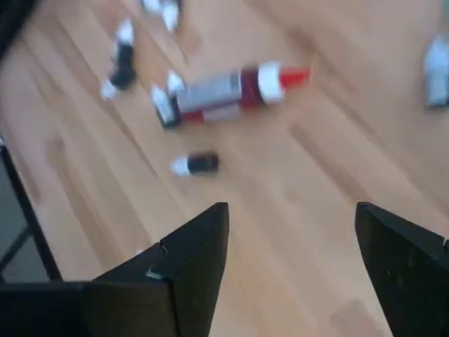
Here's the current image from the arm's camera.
In the left-right direction, the white cap at x=269, y=85 is displaced from the claw by 1.2 cm left.
Relative to the end effector, the larger red bottle at x=216, y=99 falls on the left.
In the wrist view, the vertical jog that puts the tool tip in line with the white cap at x=269, y=85 is 3.2 cm up.
The distance from the camera to the larger red bottle at x=216, y=99 is 25.3 cm.
The gripper's remaining advance to be level with the white cap at x=269, y=85 is 15.2 cm.
Aligning the fingers with the larger red bottle at x=216, y=99, as seen in the wrist camera, takes a vertical move of 2.0 cm up.
